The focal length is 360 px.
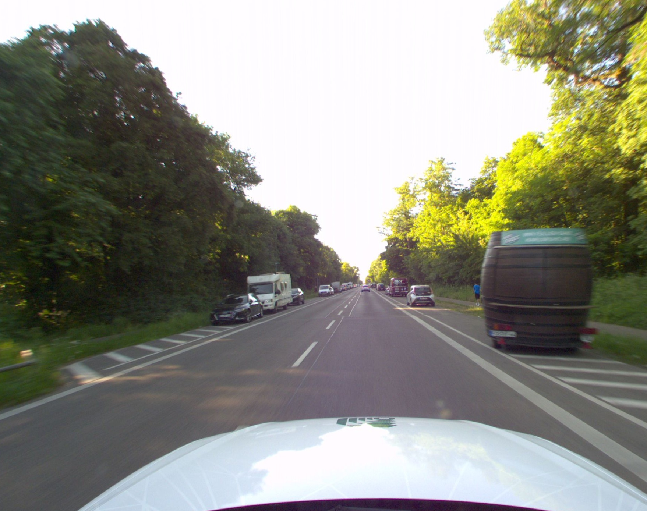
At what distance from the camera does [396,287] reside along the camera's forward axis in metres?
42.8

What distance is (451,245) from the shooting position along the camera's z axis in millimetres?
35859

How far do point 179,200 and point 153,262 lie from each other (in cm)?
329

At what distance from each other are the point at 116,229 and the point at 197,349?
1028 cm

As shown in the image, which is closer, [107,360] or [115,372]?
[115,372]

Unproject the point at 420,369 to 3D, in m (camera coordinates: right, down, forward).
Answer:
(1.74, 2.00, 6.06)

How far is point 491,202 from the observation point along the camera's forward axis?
1310 inches

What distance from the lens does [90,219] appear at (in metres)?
15.4

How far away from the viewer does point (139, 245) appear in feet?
57.8

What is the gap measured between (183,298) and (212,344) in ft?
47.3

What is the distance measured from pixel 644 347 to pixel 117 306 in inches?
851

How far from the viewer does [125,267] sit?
17.1m

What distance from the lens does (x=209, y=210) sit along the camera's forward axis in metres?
20.9

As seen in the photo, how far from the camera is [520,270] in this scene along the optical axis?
7.02 meters

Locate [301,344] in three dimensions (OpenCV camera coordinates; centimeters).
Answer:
(-54, 233, 937)

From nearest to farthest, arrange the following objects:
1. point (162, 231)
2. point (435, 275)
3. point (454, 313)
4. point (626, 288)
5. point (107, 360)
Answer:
point (107, 360) → point (626, 288) → point (454, 313) → point (162, 231) → point (435, 275)

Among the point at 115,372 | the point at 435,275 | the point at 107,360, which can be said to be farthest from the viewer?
the point at 435,275

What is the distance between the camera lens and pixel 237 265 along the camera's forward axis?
40.7 metres

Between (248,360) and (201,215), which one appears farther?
(201,215)

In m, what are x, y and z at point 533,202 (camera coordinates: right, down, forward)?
(12.46, -3.08, 20.15)

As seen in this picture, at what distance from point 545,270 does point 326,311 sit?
52.2 ft

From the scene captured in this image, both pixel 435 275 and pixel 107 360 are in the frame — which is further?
pixel 435 275

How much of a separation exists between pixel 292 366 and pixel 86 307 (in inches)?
676
